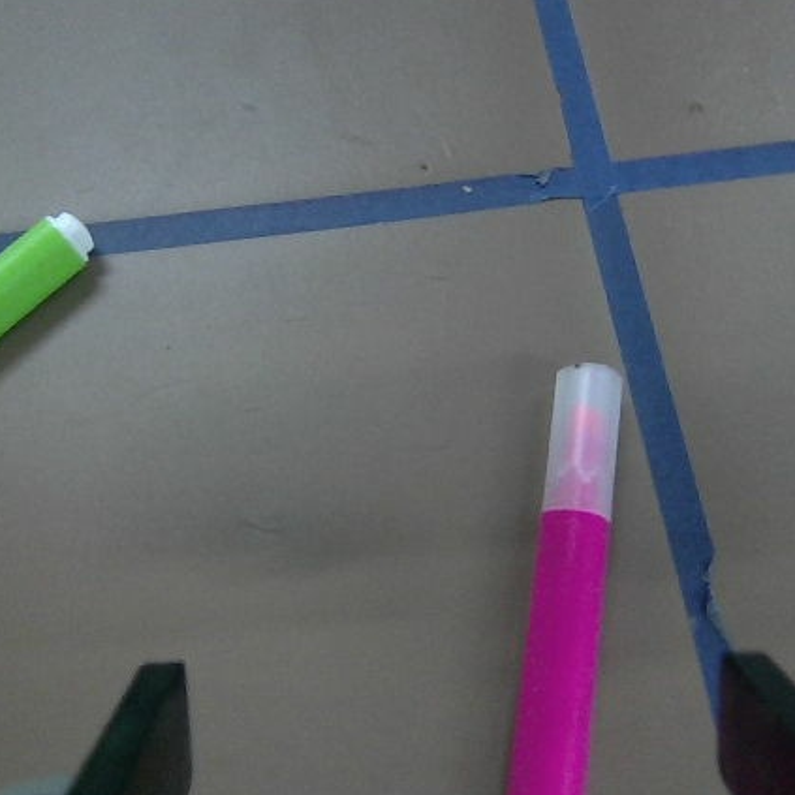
Q1. Compute the x-y correction (end-effector frame, no approach) needed to point the gripper at the pink pen at column 549, row 769. Use inches. Answer in JSON. Count right and up as positive.
A1. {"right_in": 0.8, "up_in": -1.0}

Q2. How far forward is the pink pen at column 549, row 769, measured from the fingertips along where the gripper points, in inches? Answer in JSON.
A2. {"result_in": 0.5}

